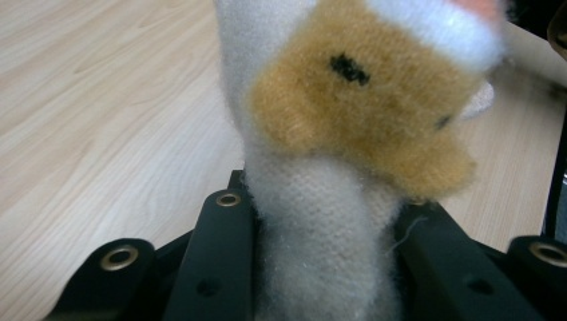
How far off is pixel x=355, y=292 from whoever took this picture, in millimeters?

It's 68 millimeters away.

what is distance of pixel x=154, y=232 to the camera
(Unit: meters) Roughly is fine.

Around 0.21 meters.

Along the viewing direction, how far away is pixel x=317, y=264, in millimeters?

Maybe 68 millimeters.

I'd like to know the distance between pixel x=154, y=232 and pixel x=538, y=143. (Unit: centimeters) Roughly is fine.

approx 37 centimeters

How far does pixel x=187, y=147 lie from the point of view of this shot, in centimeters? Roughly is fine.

Approximately 24 centimeters.

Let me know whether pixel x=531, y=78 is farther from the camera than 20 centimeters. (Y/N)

Y

